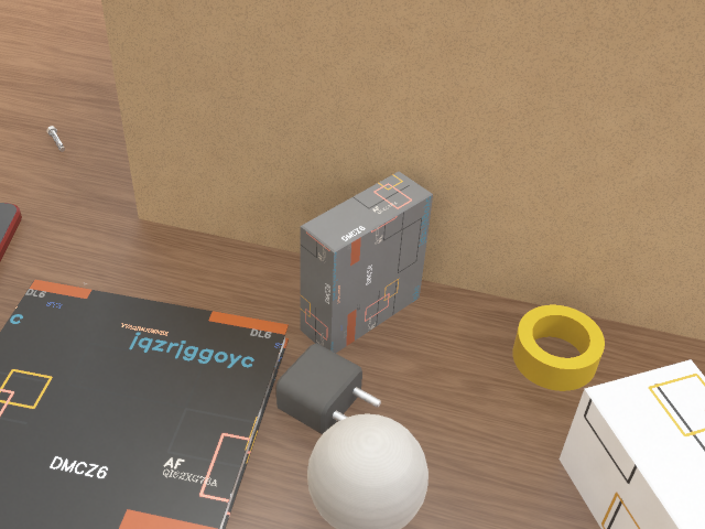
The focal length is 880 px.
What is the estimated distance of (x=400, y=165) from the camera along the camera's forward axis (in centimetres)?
49.4

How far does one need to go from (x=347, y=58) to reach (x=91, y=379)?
217 mm

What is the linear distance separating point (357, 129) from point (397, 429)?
17.1cm

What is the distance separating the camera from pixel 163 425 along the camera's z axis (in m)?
0.447

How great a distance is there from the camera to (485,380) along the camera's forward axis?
49.4 cm

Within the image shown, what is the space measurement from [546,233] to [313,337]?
14.5cm

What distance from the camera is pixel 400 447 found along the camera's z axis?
39.6cm

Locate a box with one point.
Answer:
(362, 260)

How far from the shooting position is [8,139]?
0.637m

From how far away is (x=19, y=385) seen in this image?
0.462m

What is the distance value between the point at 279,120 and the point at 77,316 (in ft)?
0.526

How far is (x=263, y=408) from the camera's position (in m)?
0.472

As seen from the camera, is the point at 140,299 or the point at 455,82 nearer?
the point at 455,82

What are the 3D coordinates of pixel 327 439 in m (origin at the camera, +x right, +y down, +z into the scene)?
(-0.011, 0.080, 0.403)

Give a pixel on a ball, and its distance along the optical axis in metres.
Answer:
[367, 474], 0.386 metres

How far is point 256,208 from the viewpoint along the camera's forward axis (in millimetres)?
546

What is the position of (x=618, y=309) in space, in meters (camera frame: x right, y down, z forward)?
(0.157, 0.026, 0.523)
